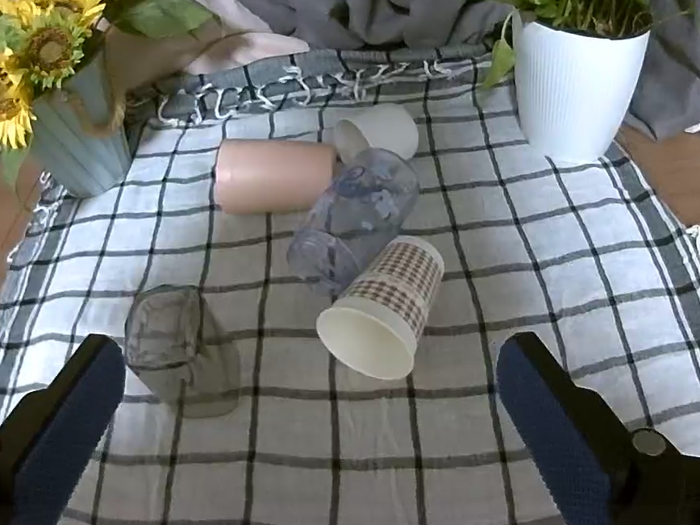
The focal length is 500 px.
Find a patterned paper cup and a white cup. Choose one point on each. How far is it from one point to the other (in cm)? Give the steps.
Patterned paper cup: at (372, 329), depth: about 31.2 cm
White cup: at (385, 125), depth: about 46.1 cm
Difference in the image plane: about 15.7 cm
Depth difference = 46.1 - 31.2 = 14.9 cm
Straight-line distance = sqrt(difference in the image plane^2 + depth difference^2) = sqrt(15.7^2 + 14.9^2) = 21.6 cm
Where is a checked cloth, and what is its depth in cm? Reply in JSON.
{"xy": [349, 518], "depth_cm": 27.4}
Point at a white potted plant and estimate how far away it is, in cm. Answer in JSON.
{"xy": [555, 34], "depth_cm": 36.8}
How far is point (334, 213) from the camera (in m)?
0.383
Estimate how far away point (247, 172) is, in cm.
45.0
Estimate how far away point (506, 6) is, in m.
0.560
